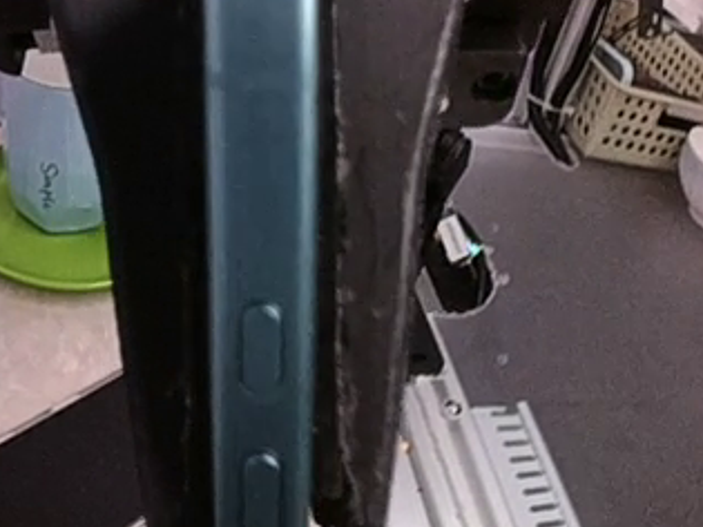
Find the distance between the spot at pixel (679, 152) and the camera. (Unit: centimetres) ~73.5 centimetres
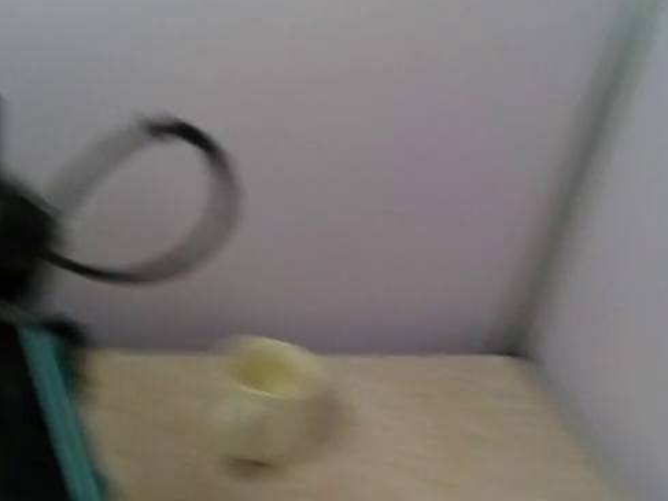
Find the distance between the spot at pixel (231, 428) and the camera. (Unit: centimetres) ~66.5 centimetres
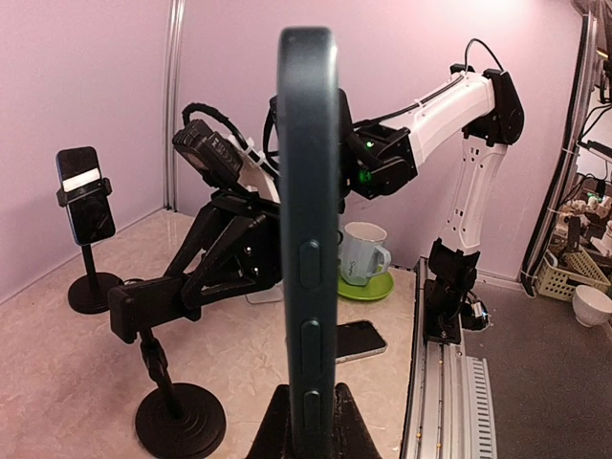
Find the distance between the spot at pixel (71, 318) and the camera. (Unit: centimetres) ~46.4 centimetres
